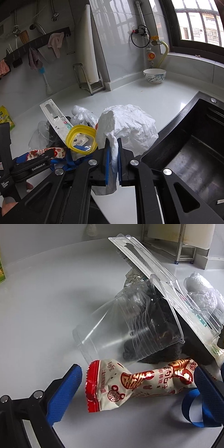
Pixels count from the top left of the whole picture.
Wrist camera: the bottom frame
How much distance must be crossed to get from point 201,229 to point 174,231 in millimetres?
94

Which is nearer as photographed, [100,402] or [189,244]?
[100,402]

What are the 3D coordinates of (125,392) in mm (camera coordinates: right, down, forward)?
(8, 36, 84)

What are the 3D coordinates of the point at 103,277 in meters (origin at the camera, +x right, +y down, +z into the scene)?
(-0.023, -0.123, 0.280)

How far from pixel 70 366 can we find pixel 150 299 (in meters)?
0.110

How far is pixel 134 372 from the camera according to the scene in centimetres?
14.2

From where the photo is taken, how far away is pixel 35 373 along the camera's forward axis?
145 mm

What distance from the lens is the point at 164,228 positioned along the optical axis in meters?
0.313

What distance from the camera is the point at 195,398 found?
9.8 cm

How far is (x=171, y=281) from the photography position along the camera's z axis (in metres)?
0.167

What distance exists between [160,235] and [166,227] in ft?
0.145

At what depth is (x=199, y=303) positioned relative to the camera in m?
0.157

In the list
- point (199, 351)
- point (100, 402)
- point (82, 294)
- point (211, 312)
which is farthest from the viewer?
point (82, 294)

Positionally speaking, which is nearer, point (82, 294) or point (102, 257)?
point (82, 294)

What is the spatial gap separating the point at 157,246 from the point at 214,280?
221 millimetres

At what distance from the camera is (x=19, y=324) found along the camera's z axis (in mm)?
202

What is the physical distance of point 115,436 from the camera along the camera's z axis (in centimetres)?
10.2
